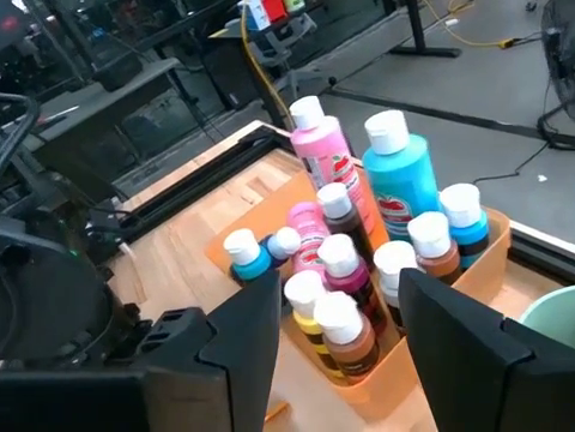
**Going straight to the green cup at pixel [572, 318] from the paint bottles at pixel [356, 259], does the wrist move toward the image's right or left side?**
right

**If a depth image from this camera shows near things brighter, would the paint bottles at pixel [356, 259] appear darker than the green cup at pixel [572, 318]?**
yes

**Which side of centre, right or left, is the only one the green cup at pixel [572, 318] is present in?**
right

